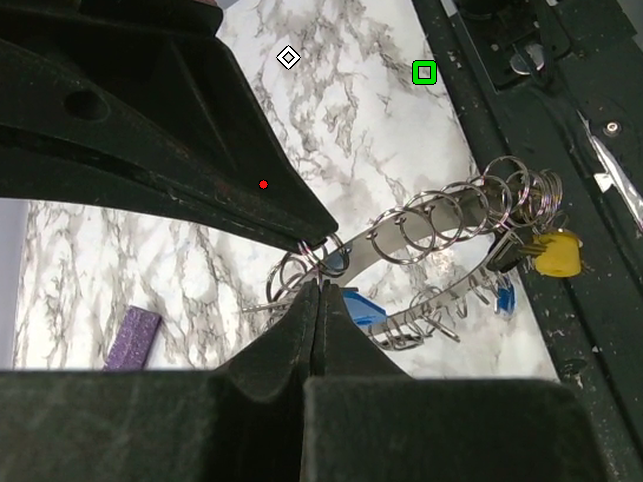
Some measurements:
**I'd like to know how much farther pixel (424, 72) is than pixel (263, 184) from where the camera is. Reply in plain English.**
Depth-wise, pixel (424, 72) exceeds pixel (263, 184) by 310 mm.

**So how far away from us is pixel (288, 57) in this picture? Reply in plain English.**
The z-distance from the camera to pixel (288, 57) is 569 mm.

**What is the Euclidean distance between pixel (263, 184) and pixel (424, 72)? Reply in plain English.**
The 3D distance between pixel (263, 184) and pixel (424, 72) comes to 365 mm.

